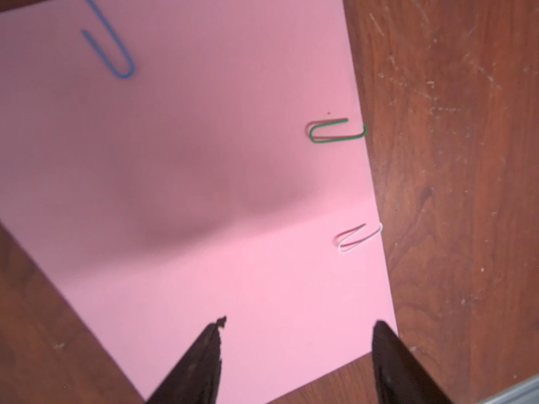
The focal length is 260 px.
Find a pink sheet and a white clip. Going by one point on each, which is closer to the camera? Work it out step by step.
Pink sheet: at (160, 184), depth ≈ 11.3 cm
White clip: at (344, 247), depth ≈ 14.2 cm
Compare the depths: 11.3 < 14.2
Answer: pink sheet
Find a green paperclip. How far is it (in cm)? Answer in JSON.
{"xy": [339, 121], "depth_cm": 11.9}
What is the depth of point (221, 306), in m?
0.14
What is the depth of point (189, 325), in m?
0.14
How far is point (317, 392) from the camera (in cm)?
17.3
